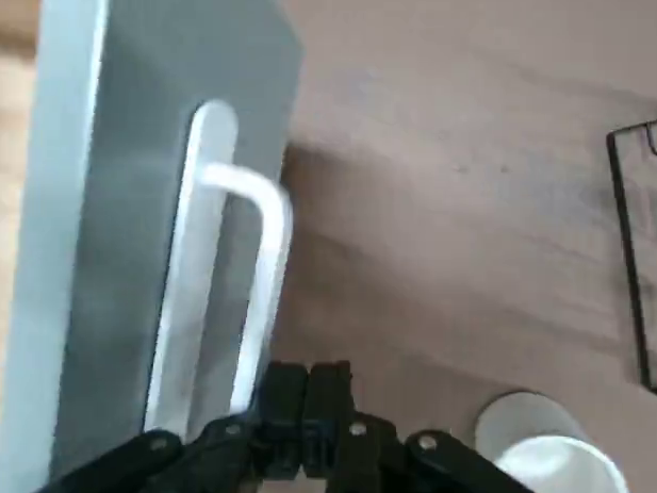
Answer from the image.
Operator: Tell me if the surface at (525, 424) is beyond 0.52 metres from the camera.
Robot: No.
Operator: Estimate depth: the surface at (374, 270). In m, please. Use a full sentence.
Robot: The z-distance from the camera to the surface at (374, 270) is 0.386 metres.
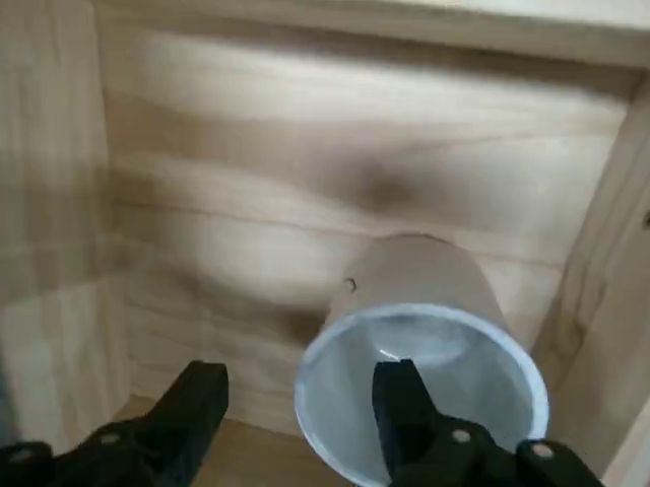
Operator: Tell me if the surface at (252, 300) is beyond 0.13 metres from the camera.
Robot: Yes.
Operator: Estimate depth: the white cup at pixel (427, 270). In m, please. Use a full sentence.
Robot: The z-distance from the camera to the white cup at pixel (427, 270) is 0.164 metres.
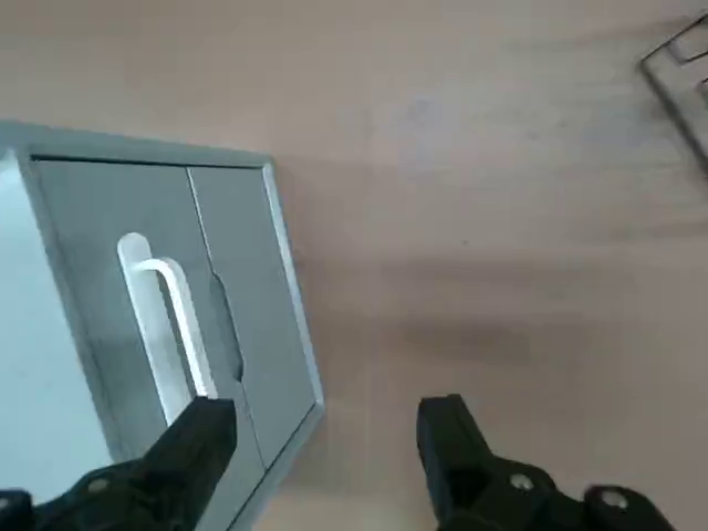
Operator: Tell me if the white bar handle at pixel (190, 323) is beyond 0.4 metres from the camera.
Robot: No.
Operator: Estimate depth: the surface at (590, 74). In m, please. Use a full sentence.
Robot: The z-distance from the camera to the surface at (590, 74) is 0.435 metres.
